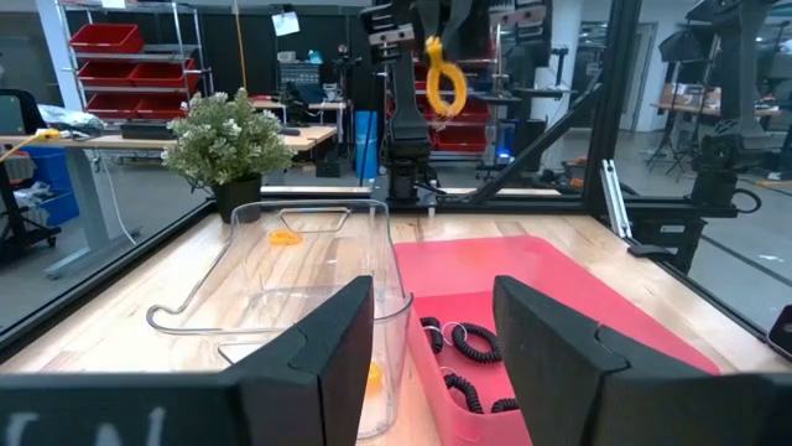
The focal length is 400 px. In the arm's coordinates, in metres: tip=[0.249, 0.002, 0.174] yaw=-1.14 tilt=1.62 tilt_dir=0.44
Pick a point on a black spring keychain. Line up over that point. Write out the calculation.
Black spring keychain: pixel (483, 357)
Where the gripper would land: below the image
Gap right in the image ≈ 0.068 m
Gap up in the image ≈ 0.212 m
Image right, in the arm's axes = (cos(yaw), sin(yaw)) = (cos(-1.14), sin(-1.14)) = (0.418, -0.909)
Image up, in the arm's axes = (-sin(yaw), cos(yaw)) = (0.909, 0.418)
Move = gap right × image right + gap up × image up = 0.068 × (0.418, -0.909) + 0.212 × (0.909, 0.418) = (0.221, 0.027) m
Goal = tip + move = (0.249, 0.002) + (0.221, 0.027) = (0.470, 0.029) m
Length of the move = √(0.221² + 0.027²) = 0.223 m
Lined up before the move (within 0.02 m)? 0.223 ≥ 0.02, so no
